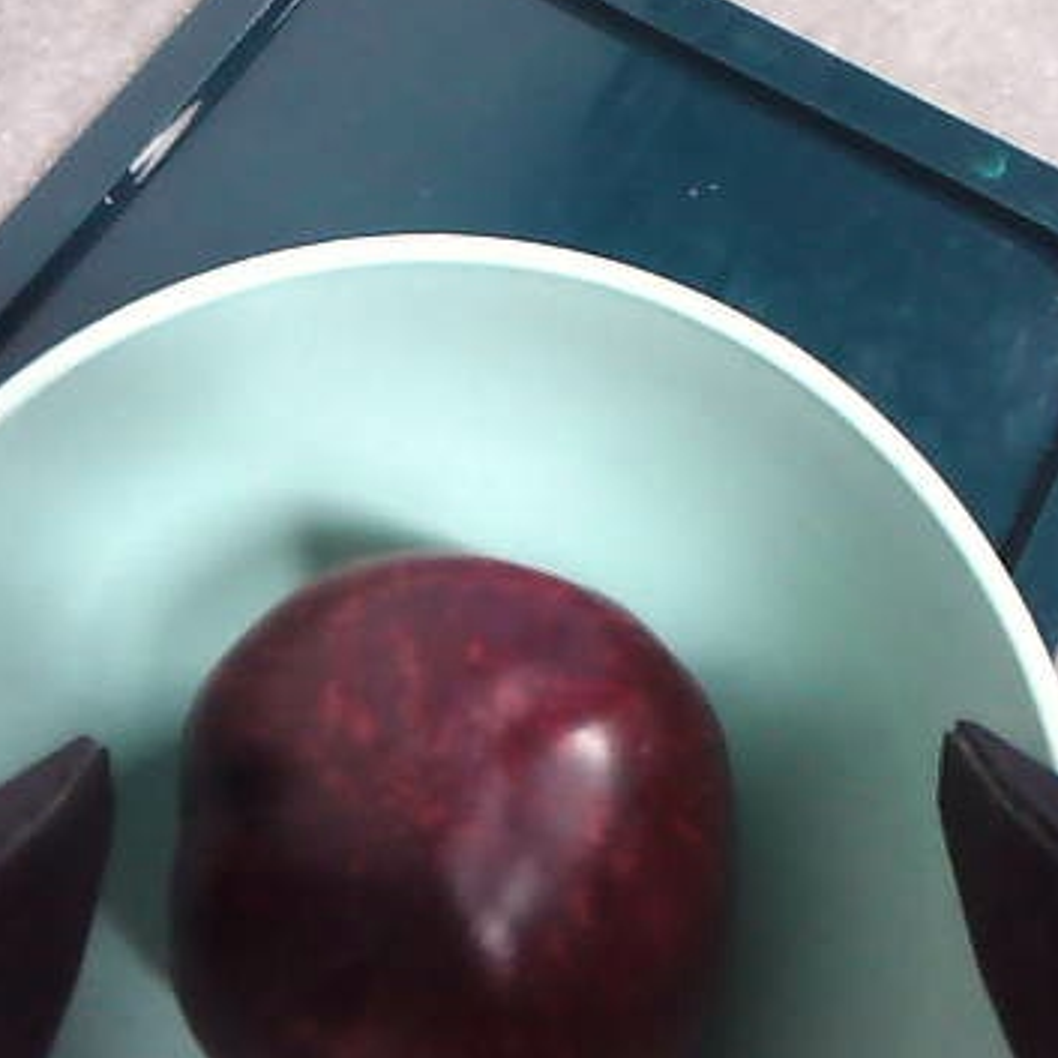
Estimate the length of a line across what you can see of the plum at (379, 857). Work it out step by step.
Real size ≈ 5.6 cm
Edges: (175, 857), (729, 857)
Apparent size = 729 - 175 = 554 px
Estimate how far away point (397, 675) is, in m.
0.132
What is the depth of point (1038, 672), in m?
0.136
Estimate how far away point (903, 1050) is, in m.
0.136
